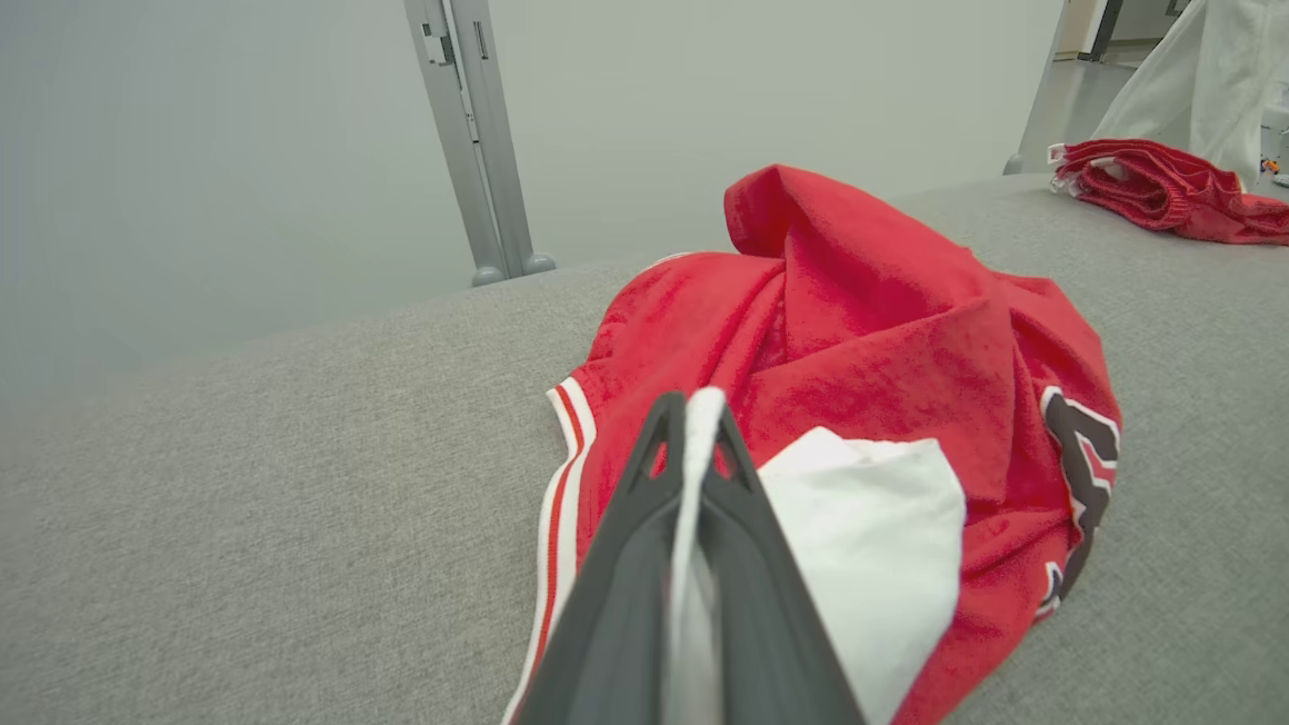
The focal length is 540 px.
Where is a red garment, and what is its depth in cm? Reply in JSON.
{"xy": [1143, 179], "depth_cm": 42.0}
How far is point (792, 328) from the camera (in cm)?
21.8
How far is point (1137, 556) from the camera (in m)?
0.19
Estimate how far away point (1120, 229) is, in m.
0.42
